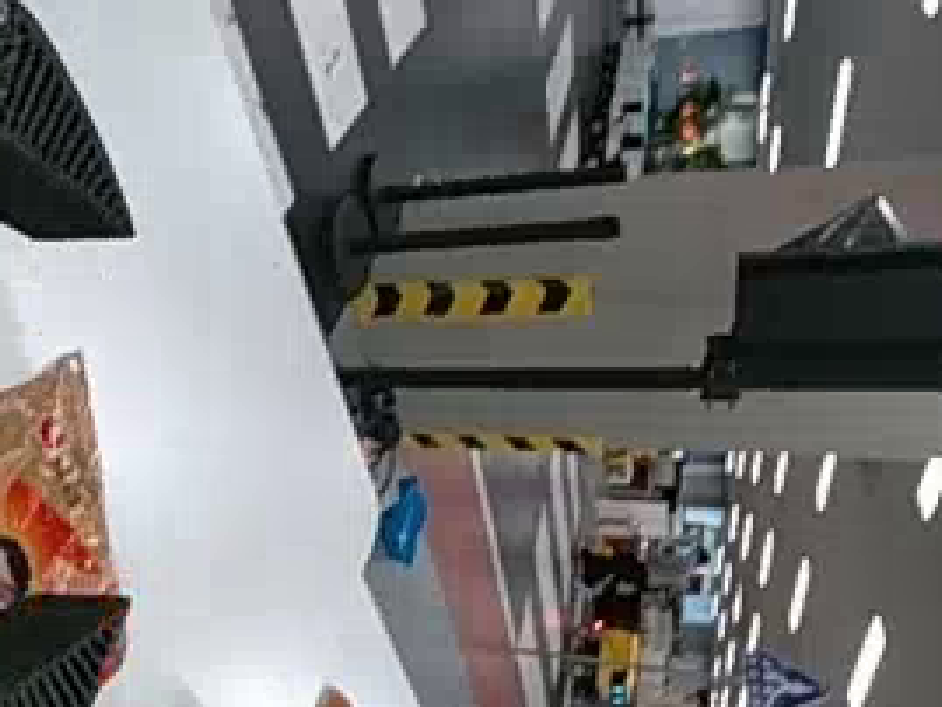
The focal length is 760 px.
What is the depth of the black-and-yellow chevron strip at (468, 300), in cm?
252.9
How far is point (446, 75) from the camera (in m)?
3.65
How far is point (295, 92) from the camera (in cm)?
220.2
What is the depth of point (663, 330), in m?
2.28
